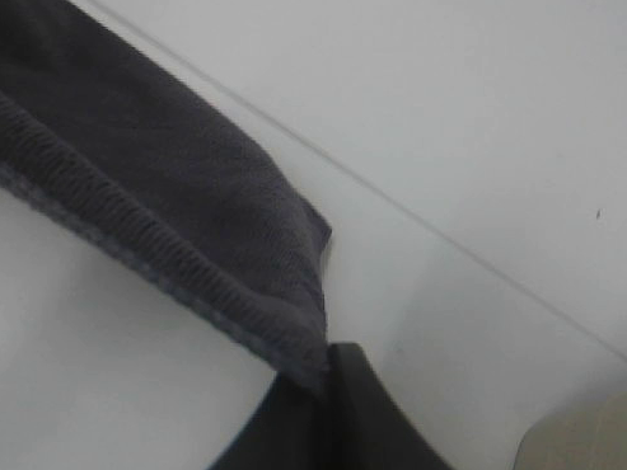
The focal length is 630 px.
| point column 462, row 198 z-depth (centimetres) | 38.6 |
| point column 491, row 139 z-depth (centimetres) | 41.3 |
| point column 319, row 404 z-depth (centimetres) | 9.8 |
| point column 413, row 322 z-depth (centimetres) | 34.1 |
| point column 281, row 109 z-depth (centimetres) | 36.8 |
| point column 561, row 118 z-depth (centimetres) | 44.2 |
